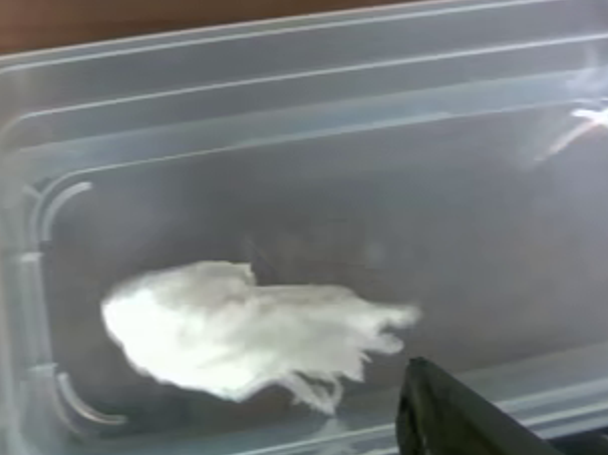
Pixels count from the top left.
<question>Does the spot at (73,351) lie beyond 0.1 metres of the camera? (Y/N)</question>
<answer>Y.</answer>
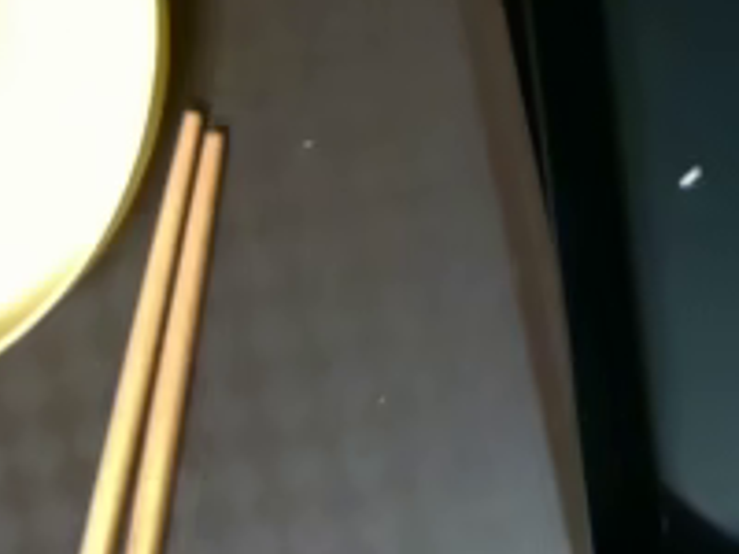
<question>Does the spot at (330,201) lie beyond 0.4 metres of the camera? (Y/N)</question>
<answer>N.</answer>
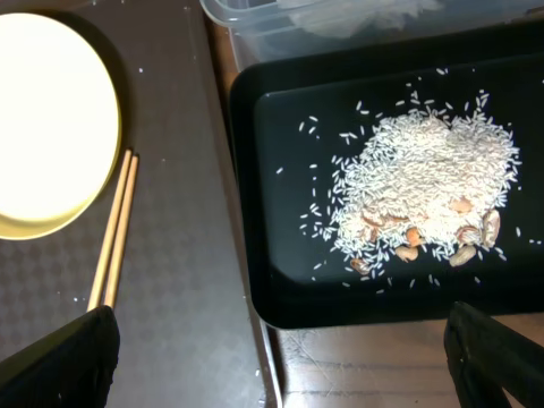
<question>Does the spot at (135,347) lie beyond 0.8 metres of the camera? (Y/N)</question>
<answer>N.</answer>
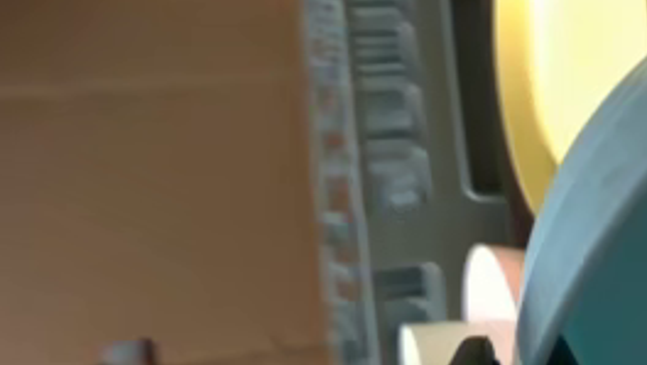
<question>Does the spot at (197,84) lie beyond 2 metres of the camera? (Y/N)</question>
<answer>N.</answer>
